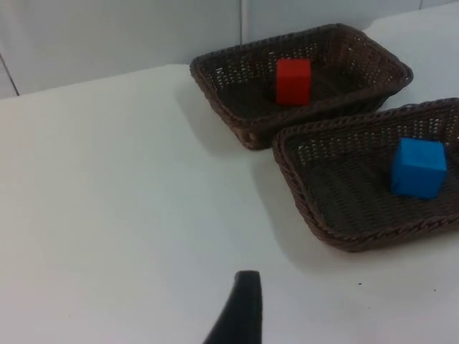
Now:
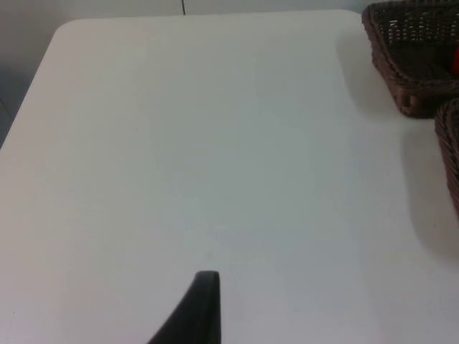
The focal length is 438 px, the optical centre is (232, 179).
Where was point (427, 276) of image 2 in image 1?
[302, 289]
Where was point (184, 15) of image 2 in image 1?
[18, 95]
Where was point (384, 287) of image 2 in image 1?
[268, 311]
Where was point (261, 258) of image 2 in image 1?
[152, 322]
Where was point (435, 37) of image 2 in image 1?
[258, 76]
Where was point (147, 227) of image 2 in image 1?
[25, 329]
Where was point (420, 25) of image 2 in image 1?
[242, 68]
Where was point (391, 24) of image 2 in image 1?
[217, 71]
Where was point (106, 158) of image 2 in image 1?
out of view
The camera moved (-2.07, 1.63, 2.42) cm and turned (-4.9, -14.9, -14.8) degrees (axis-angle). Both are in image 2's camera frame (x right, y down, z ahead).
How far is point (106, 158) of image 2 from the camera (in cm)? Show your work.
Same point in image 1: out of view, so can't triangulate
Depth by eye ≈ 54.0 cm
